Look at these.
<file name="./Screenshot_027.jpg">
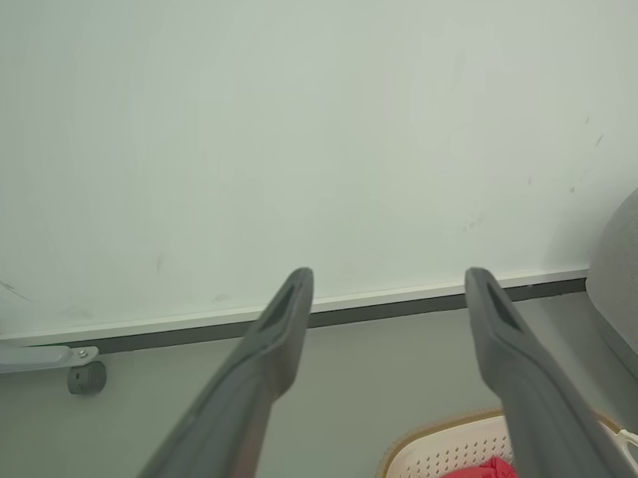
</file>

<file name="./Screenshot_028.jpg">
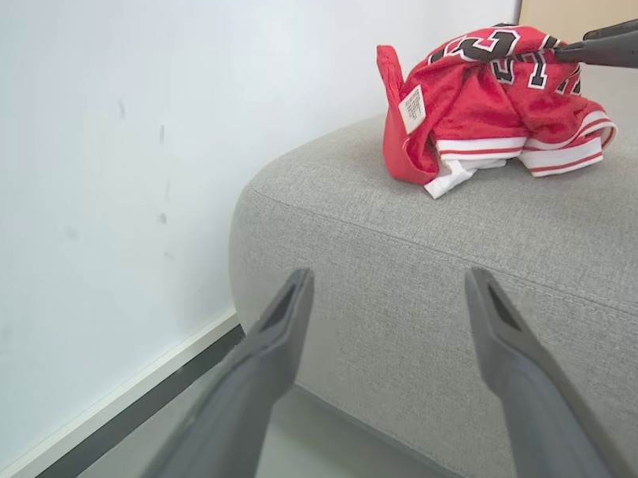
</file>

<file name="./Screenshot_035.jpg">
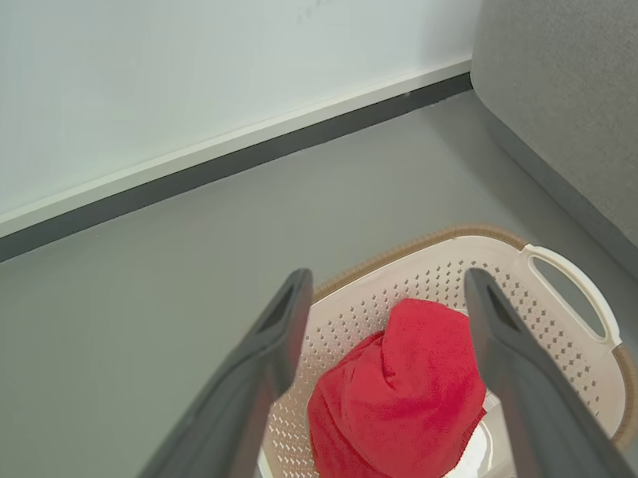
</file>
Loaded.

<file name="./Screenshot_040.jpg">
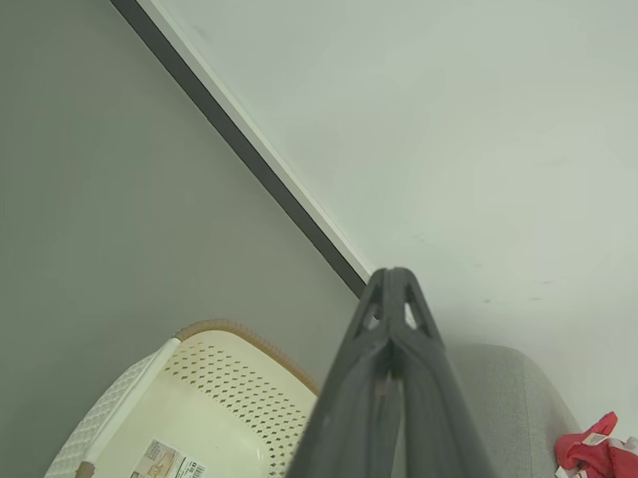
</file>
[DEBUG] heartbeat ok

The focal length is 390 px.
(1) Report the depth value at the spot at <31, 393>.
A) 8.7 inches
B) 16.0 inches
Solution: B) 16.0 inches
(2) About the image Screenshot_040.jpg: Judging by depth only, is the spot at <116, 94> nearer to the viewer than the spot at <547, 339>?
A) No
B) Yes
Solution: B) Yes
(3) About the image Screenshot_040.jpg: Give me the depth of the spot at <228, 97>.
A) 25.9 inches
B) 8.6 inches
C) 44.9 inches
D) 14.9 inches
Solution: A) 25.9 inches
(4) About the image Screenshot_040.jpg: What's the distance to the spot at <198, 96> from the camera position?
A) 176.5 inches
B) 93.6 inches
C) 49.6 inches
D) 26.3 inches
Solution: D) 26.3 inches
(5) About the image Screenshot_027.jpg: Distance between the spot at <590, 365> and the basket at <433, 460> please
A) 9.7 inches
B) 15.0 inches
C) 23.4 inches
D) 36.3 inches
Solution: B) 15.0 inches
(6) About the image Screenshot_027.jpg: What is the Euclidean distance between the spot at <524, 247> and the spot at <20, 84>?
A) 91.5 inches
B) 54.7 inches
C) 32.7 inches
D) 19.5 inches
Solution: C) 32.7 inches
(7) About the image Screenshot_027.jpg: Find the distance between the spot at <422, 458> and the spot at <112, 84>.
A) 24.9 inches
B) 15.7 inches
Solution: A) 24.9 inches
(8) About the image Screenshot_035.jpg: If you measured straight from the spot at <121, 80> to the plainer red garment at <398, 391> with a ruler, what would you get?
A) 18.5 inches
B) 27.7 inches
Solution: A) 18.5 inches
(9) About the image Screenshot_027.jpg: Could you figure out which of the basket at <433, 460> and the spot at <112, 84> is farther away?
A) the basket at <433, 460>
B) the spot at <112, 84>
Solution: B) the spot at <112, 84>
